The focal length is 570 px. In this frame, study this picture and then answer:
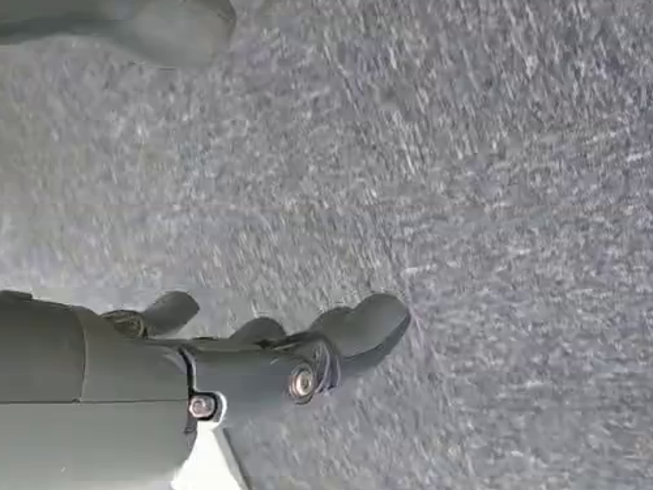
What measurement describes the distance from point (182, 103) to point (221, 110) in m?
0.07

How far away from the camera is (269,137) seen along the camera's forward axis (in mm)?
722

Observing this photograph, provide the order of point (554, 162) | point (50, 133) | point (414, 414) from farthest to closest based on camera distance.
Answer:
point (50, 133) > point (414, 414) > point (554, 162)

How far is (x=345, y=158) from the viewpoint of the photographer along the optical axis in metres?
0.68

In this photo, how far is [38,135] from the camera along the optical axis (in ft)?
3.21

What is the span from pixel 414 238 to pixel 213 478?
65.0 cm

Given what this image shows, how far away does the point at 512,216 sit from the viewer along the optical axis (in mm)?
604

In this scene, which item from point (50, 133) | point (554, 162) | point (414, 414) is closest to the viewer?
point (554, 162)

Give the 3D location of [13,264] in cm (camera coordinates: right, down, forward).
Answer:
(-71.9, 4.5, 121.5)

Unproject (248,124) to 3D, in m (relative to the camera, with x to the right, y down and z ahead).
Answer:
(-0.102, -0.156, 0.731)

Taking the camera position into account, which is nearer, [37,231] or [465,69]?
[465,69]

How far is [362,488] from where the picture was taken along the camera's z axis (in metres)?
0.85

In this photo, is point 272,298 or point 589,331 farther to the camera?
point 272,298

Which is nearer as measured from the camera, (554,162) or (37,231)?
(554,162)

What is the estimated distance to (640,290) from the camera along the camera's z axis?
569mm

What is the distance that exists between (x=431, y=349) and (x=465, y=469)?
17.0 centimetres

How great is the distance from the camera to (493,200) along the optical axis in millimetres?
608

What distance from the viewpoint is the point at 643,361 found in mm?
591

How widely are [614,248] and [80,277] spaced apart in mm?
919

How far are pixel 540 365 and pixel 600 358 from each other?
2.34 inches

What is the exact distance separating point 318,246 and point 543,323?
27.8cm

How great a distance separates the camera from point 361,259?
0.71 meters

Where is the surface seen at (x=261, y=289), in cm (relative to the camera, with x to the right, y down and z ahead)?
(-9.6, 6.5, 82.3)
